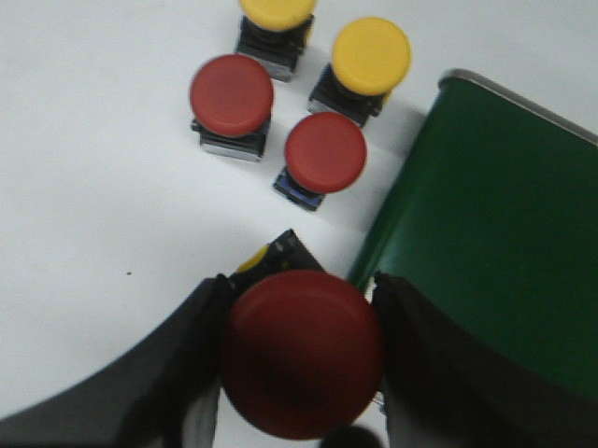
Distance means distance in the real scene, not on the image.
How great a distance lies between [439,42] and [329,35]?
2.89 inches

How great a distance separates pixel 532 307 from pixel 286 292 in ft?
0.545

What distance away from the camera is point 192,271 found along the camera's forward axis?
0.272 meters

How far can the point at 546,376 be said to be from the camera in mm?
219

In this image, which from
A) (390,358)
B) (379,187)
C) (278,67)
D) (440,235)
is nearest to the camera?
(390,358)

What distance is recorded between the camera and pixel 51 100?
0.898ft

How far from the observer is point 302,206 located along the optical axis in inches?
10.99

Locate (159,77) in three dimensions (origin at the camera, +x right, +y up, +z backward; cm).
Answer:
(-8.6, 7.7, -28.1)

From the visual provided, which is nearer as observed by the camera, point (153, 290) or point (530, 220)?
point (530, 220)

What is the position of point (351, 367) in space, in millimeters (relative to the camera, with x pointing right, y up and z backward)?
(12, -37, -103)

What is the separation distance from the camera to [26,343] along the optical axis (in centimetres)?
25.9

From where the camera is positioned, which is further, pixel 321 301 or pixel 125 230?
pixel 125 230

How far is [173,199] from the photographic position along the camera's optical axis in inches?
10.83

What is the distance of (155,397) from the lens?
66 millimetres

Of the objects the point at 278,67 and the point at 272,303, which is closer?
the point at 272,303

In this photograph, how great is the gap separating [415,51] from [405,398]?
0.251m

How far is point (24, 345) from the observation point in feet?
0.848

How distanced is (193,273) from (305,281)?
0.178m

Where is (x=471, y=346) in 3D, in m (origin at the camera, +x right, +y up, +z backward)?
(0.031, -0.026, -0.084)

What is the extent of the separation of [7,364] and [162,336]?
226 millimetres

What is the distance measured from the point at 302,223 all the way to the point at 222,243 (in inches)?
1.95

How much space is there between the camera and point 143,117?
278 millimetres

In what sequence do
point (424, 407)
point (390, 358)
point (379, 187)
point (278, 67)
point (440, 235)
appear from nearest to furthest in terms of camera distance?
point (424, 407), point (390, 358), point (440, 235), point (278, 67), point (379, 187)
